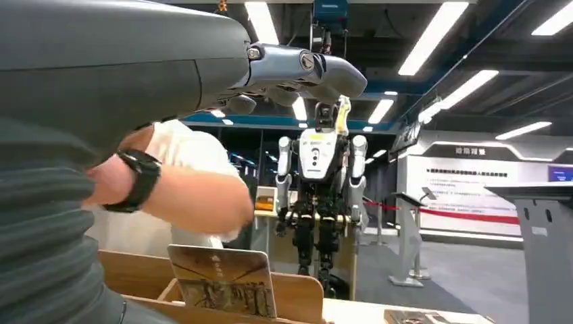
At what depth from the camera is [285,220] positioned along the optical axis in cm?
232.5

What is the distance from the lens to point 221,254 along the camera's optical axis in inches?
5.69

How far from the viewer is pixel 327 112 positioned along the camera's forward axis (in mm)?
2249

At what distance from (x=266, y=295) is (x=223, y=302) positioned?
26 mm

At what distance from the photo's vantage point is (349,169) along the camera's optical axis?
2.07 m

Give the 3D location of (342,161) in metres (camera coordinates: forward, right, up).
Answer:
(2.092, 0.408, 0.016)

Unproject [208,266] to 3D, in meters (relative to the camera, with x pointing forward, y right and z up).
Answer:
(0.150, -0.039, -0.052)

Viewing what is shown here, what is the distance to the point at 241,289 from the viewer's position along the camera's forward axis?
0.501ft

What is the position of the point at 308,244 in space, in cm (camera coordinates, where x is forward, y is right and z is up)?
(221.0, 17.8, -60.8)

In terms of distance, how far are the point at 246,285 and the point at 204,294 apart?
0.090 ft

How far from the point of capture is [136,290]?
0.670ft

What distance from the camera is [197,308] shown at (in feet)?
0.54

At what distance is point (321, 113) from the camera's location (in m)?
2.27

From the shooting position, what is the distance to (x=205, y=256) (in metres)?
0.15
